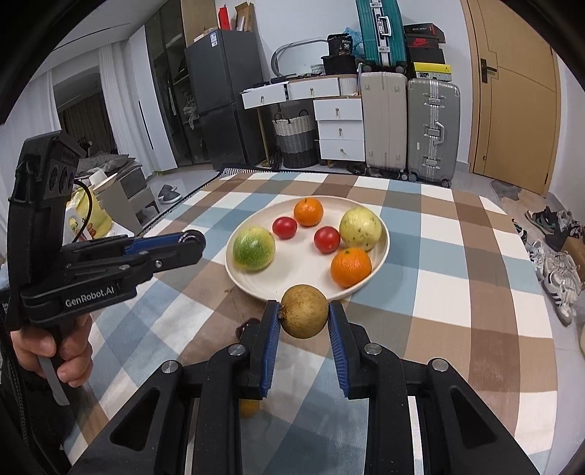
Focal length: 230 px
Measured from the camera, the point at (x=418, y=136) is 133.3 cm away.
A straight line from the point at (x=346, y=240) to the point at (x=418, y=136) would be 156.9 cm long.
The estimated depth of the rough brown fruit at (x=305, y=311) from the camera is 11.7 cm.
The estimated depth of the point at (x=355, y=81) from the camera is 132.2 cm.
